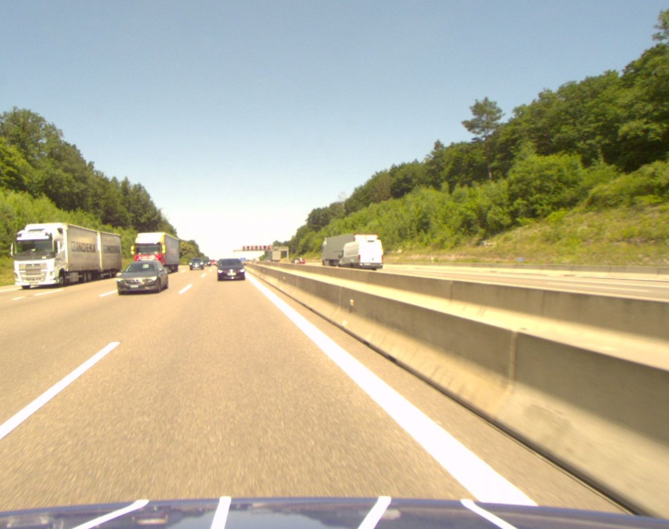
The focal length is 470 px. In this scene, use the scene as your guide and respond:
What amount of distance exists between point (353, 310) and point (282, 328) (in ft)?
6.49

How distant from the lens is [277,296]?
17.9 metres

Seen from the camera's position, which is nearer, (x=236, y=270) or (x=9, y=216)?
(x=236, y=270)

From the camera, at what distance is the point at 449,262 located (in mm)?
58693

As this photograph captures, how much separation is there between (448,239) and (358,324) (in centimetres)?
6690

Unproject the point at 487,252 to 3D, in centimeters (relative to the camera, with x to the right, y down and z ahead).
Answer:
(1677, -146, 6151)

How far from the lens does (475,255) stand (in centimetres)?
6274

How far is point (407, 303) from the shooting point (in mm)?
13121

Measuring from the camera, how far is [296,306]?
1457 centimetres

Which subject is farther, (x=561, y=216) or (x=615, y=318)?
(x=561, y=216)

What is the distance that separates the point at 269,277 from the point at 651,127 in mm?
51557

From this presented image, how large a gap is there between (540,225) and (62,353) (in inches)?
2315

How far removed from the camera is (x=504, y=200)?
66489 mm

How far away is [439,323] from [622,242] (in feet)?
131

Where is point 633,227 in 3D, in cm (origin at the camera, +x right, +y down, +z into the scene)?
(2356, -311, 4607)

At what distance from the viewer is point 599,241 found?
47721mm

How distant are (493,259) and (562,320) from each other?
170 feet

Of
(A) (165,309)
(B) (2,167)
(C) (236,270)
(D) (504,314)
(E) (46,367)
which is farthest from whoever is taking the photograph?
(B) (2,167)

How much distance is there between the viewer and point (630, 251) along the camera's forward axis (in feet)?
139

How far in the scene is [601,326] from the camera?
7.04 m

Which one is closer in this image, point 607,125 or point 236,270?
point 236,270

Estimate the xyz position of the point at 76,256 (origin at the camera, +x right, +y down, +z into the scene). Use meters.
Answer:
(-17.22, -0.51, 28.20)

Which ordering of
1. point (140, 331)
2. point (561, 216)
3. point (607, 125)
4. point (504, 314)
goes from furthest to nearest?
point (607, 125) > point (561, 216) > point (140, 331) > point (504, 314)
